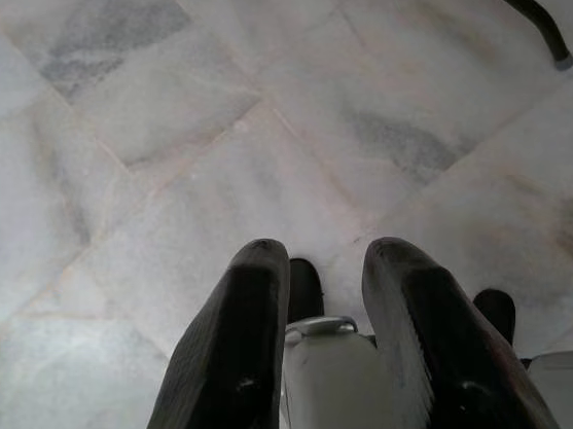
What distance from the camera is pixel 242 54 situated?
2.244ft

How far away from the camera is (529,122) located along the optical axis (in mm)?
665

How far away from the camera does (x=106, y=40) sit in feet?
2.273

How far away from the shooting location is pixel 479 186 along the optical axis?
2.157ft

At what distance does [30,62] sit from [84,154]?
182 millimetres

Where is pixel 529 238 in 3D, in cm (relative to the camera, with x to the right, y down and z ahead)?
(38.6, 3.8, 64.9)

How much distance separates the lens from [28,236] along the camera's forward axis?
0.667 meters

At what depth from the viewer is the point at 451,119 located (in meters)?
0.668

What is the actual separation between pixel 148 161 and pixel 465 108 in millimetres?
517

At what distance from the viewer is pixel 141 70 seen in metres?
0.686

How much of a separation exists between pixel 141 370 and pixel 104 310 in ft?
0.364

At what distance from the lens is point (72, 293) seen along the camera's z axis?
0.656m

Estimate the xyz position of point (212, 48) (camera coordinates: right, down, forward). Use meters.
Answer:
(-0.121, -0.270, 0.686)

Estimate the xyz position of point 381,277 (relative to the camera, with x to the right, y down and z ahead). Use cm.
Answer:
(2.0, 1.3, 8.8)

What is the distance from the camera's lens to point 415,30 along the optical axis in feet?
2.237

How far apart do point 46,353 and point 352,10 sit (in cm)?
73.4

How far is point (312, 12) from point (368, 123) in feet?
0.679

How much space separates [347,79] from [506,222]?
1.124 feet
